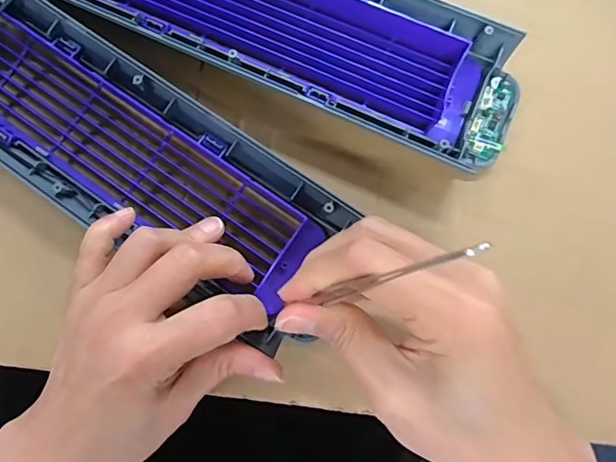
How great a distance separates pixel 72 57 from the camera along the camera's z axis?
237mm

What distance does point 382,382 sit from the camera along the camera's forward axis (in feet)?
0.60

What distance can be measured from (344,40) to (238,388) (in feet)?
0.66

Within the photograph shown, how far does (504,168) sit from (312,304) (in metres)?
0.15

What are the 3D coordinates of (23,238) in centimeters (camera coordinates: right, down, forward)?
(-15.9, 0.4, 24.4)

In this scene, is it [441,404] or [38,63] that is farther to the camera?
[38,63]

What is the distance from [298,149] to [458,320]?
136 mm

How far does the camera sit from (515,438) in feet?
0.61

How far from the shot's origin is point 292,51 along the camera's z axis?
0.912 feet

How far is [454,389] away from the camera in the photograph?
0.17 metres

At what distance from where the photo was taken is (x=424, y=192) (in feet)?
0.89

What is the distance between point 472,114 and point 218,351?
18.4cm

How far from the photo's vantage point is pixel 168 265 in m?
0.19

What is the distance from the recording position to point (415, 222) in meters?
0.27

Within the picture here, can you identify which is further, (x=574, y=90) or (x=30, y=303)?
(x=574, y=90)

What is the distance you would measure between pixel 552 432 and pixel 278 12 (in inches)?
9.39

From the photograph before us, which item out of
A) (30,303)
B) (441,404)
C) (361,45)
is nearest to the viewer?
(441,404)

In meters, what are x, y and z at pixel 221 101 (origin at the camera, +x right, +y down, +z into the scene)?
(-0.051, -0.075, 0.265)

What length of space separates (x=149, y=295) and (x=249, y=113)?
0.410 ft

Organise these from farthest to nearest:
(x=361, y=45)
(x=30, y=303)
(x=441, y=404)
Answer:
(x=361, y=45), (x=30, y=303), (x=441, y=404)

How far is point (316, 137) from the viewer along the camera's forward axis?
0.27 metres

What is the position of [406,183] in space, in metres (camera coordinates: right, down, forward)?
(0.051, -0.026, 0.268)

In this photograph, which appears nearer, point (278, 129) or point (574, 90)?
point (278, 129)
